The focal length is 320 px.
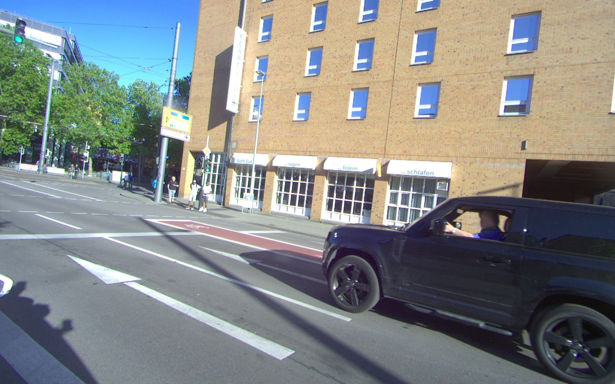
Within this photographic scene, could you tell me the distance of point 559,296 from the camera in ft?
11.2

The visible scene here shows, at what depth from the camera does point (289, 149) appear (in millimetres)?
20690

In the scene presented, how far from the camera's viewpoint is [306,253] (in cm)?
938

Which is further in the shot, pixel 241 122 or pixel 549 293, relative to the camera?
pixel 241 122

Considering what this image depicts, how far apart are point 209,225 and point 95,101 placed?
56.3 meters

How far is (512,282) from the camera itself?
142 inches

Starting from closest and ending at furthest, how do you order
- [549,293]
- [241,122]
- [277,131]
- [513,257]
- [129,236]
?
[549,293] → [513,257] → [129,236] → [277,131] → [241,122]

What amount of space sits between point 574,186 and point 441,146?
1285 centimetres

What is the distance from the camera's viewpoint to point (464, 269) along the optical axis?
3.93 metres

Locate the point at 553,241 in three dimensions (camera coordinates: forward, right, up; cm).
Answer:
(360, 279, -45)

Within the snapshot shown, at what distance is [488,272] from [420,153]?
13.5 meters

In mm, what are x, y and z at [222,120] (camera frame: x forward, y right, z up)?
(24217, -6611, 5940)

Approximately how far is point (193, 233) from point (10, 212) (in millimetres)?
5340

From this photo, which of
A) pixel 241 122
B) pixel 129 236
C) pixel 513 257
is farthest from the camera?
pixel 241 122

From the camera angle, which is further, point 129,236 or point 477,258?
point 129,236

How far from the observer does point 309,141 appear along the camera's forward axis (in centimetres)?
1991

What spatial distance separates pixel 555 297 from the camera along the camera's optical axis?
3415 millimetres

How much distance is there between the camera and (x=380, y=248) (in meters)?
4.41

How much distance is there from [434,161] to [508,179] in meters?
3.33

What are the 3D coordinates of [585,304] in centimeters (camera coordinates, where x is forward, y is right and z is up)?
(347, 304, -110)

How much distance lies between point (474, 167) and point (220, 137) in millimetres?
17541

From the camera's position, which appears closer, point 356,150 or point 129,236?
point 129,236

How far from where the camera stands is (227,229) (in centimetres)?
1245
